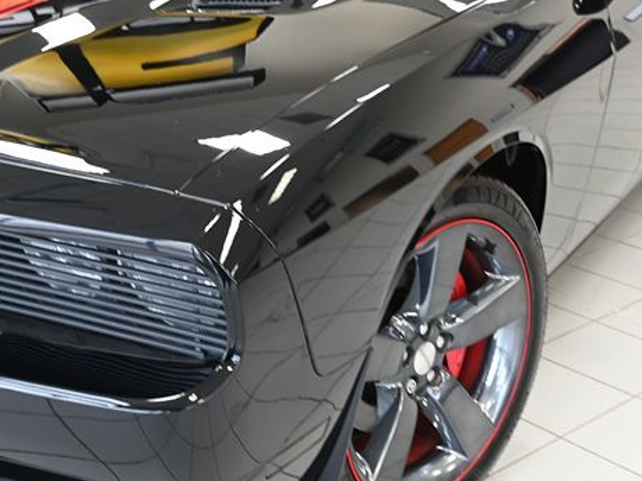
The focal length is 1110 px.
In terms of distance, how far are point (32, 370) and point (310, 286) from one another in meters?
0.33

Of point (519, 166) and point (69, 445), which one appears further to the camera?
point (519, 166)

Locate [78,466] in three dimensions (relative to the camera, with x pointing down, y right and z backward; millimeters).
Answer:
(260, -277, -1252)

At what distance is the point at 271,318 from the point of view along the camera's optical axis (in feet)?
4.06

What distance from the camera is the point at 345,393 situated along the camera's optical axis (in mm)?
1450

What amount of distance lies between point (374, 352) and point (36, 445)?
1.68 ft

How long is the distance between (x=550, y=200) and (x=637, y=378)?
686mm

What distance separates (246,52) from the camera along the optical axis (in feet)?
5.01

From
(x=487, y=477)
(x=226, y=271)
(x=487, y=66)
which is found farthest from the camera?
(x=487, y=477)

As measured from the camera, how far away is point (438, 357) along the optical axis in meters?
1.81

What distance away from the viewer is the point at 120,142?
4.19 ft

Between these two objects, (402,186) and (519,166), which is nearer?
(402,186)

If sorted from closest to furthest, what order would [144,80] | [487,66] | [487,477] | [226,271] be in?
[226,271] < [144,80] < [487,66] < [487,477]

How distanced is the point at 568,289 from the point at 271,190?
1.92 metres

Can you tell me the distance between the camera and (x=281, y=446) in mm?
1334

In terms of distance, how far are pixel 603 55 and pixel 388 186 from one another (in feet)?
2.87

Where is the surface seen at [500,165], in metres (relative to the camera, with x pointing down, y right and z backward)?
(-0.13, 0.30, -1.93)

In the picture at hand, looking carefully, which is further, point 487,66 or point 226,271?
point 487,66

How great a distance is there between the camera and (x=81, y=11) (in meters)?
1.67

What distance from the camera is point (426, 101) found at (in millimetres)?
1534

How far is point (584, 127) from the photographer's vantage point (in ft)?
6.95

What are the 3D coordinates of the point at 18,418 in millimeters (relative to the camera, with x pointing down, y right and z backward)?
(204, -344, -1236)

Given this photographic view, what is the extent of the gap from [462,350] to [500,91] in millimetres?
463
